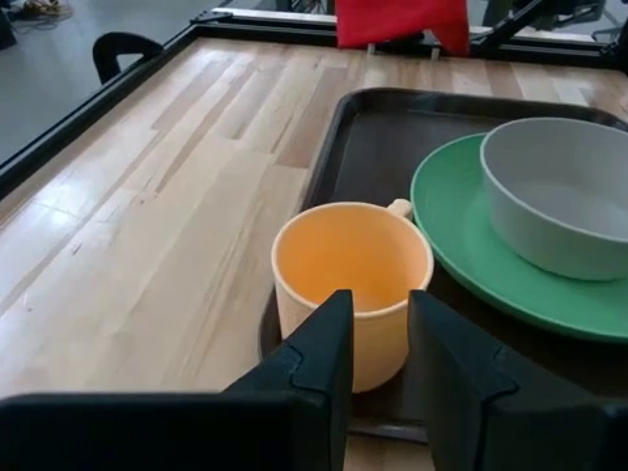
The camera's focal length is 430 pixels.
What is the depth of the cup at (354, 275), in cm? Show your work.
Actual size ~ 11.0 cm
Edges: (345, 203), (369, 388)
Apparent size = sqrt((369 - 345)**2 + (388 - 203)**2) = 187 px
Depth = focal length * actual size / apparent size = 430 * 11.0 / 187 = 25.3 cm
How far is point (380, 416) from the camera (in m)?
0.251
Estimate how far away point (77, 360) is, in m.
0.276
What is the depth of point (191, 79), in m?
0.614
